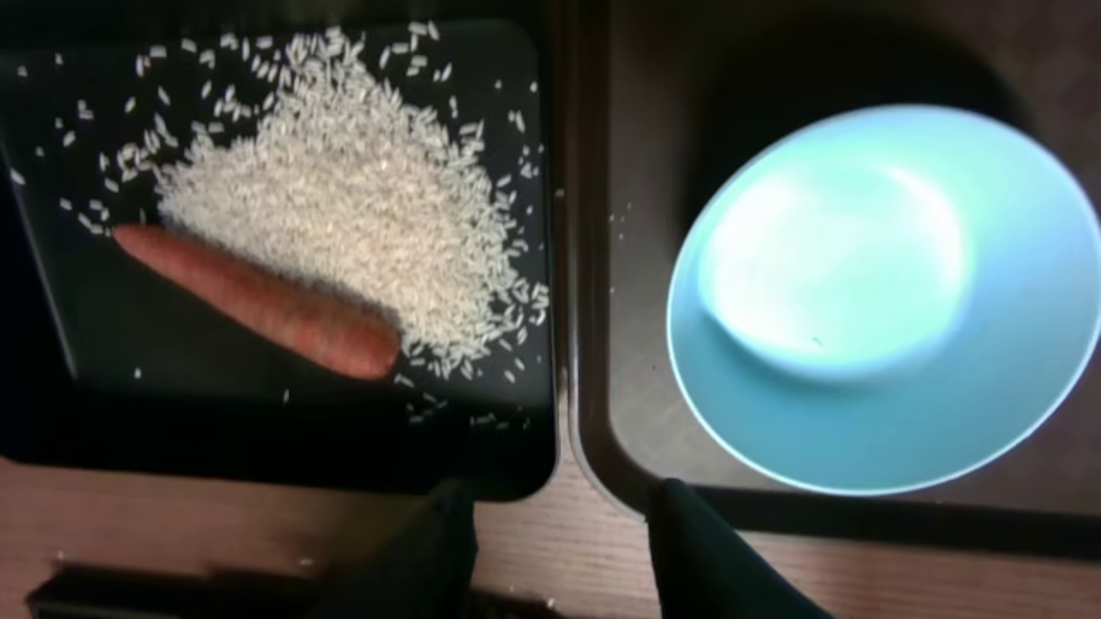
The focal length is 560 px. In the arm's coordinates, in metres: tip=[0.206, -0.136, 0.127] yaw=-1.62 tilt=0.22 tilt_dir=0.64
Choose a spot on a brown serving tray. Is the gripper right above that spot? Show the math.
Brown serving tray: at (701, 76)
Going straight down, the gripper lands at: (600, 304)
Offset right in the image ≈ 0.032 m
Offset up in the image ≈ 0.084 m
Image right, in the arm's axes = (cos(yaw), sin(yaw)) = (cos(-1.62), sin(-1.62)) = (-0.049, -0.999)
Image up, in the arm's axes = (-sin(yaw), cos(yaw)) = (0.999, -0.049)
Move = offset right · image right + offset up · image up = 0.032 · (-0.049, -0.999) + 0.084 · (0.999, -0.049) = (0.082, -0.036) m
New position = tip + move = (0.206, -0.136) + (0.082, -0.036) = (0.288, -0.172) m
Distance to move = √(0.082² + (-0.036)²) = 0.090 m
Lined up (within 0.02 m)? 0.090 ≥ 0.02, so no
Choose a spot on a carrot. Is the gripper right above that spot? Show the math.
Carrot: at (334, 332)
Going straight down, the gripper lands at: (600, 304)
Offset right in the image ≈ -0.104 m
Offset up in the image ≈ -0.012 m
Image right, in the arm's axes = (cos(yaw), sin(yaw)) = (cos(-1.62), sin(-1.62)) = (-0.049, -0.999)
Image up, in the arm's axes = (-sin(yaw), cos(yaw)) = (0.999, -0.049)
Move = offset right · image right + offset up · image up = -0.104 · (-0.049, -0.999) + (-0.012) · (0.999, -0.049) = (-0.007, 0.104) m
New position = tip + move = (0.206, -0.136) + (-0.007, 0.104) = (0.199, -0.032) m
Distance to move = √((-0.007)² + 0.104²) = 0.104 m
Lined up (within 0.02 m)? 0.104 ≥ 0.02, so no
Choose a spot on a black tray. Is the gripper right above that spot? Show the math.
Black tray: at (196, 420)
Going straight down, the gripper lands at: (600, 304)
Offset right in the image ≈ -0.198 m
Offset up in the image ≈ -0.072 m
Image right, in the arm's axes = (cos(yaw), sin(yaw)) = (cos(-1.62), sin(-1.62)) = (-0.049, -0.999)
Image up, in the arm's axes = (-sin(yaw), cos(yaw)) = (0.999, -0.049)
Move = offset right · image right + offset up · image up = -0.198 · (-0.049, -0.999) + (-0.072) · (0.999, -0.049) = (-0.062, 0.201) m
New position = tip + move = (0.206, -0.136) + (-0.062, 0.201) = (0.144, 0.065) m
Distance to move = √((-0.062)² + 0.201²) = 0.210 m
Lined up (within 0.02 m)? 0.210 ≥ 0.02, so no
